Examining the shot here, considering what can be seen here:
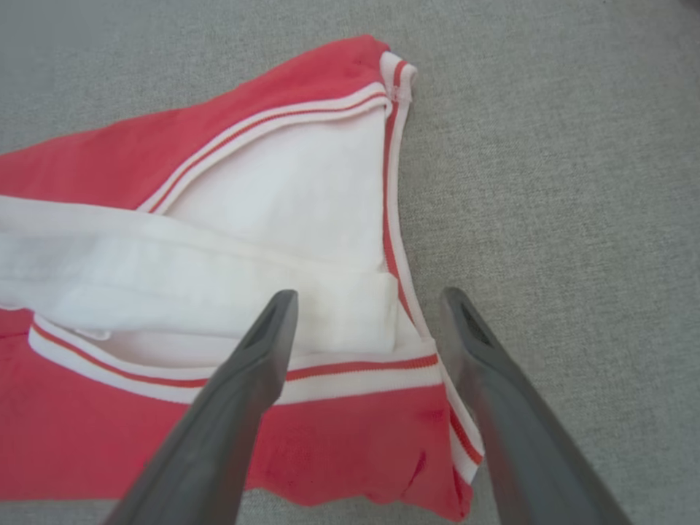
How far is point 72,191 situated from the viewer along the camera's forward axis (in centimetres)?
16.2

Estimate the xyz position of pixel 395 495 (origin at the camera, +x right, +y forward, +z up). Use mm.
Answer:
(15, 114, -79)

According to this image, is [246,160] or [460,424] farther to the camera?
[246,160]

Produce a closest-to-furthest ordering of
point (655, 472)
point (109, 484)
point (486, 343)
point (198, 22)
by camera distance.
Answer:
point (486, 343) < point (655, 472) < point (109, 484) < point (198, 22)

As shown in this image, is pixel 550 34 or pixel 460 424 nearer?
pixel 460 424

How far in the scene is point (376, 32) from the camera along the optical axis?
17.5 centimetres

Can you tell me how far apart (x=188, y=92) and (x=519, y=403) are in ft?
0.647

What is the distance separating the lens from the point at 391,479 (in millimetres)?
114

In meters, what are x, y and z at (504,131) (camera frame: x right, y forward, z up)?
(0.063, 0.146, 0.054)

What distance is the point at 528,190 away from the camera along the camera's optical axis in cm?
13.7

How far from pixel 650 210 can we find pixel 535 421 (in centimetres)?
11.1

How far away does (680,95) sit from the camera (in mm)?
136

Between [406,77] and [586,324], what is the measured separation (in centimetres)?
11.6

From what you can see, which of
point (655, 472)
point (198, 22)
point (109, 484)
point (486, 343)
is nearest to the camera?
point (486, 343)

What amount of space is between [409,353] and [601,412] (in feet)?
0.236

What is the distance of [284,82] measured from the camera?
0.153m

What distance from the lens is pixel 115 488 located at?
134 millimetres

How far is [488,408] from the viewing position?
0.072 meters

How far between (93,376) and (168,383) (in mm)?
30

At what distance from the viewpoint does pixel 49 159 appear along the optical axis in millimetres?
168

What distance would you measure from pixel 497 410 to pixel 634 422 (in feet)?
0.275

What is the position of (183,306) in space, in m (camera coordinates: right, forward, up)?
(-0.053, 0.119, -0.014)

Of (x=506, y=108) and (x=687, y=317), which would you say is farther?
(x=506, y=108)
